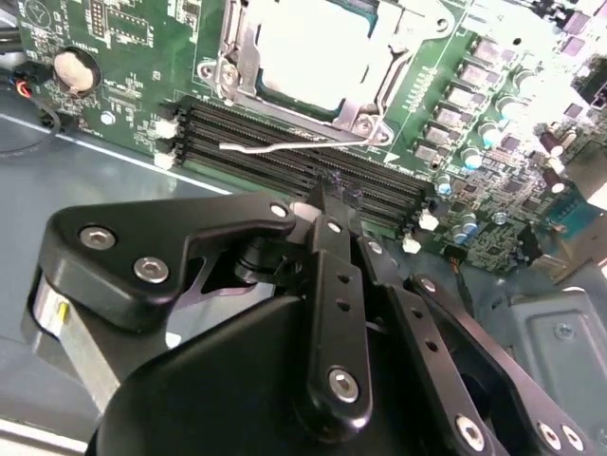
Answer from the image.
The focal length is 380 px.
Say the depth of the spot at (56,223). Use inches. ~2.8 in.
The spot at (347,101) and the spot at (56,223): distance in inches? ~5.4 in.
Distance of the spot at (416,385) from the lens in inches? ~2.9 in.
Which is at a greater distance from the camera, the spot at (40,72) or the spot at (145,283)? The spot at (40,72).
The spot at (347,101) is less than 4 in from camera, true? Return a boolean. False
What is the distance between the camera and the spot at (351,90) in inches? ~6.8 in.
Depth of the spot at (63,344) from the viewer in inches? ~2.9 in.
